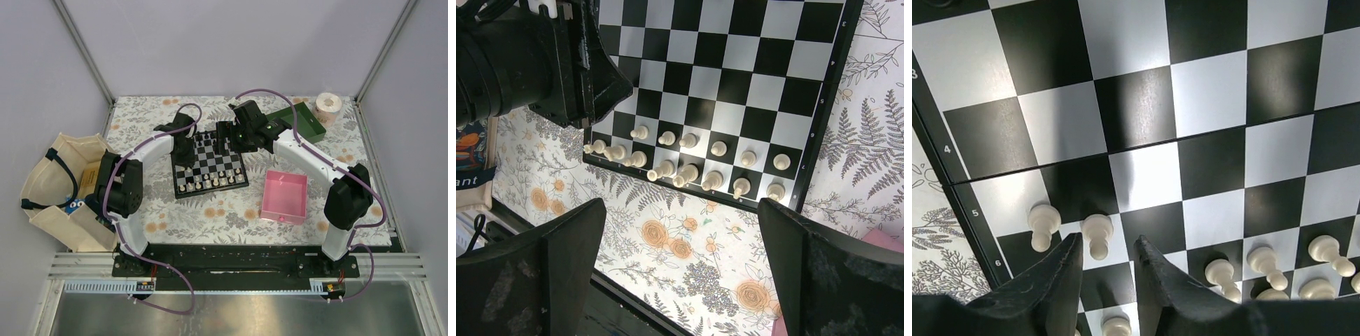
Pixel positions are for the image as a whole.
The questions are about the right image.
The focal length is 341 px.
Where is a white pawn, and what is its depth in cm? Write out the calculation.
Pixel: (1097, 236)
Opposite edges: (1087, 241), (1112, 231)
Size in pixels = sqrt((1112 - 1087)^2 + (241 - 231)^2) = 27 px
Real size: about 1.3 cm
Distance from the camera = focal length * real size / size in pixels = 341 * 1.3 / 27 = 16.4 cm
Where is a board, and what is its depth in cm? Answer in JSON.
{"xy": [1136, 115], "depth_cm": 14.6}
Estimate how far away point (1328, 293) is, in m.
0.200
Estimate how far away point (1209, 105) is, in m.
0.146
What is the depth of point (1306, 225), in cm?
18.3
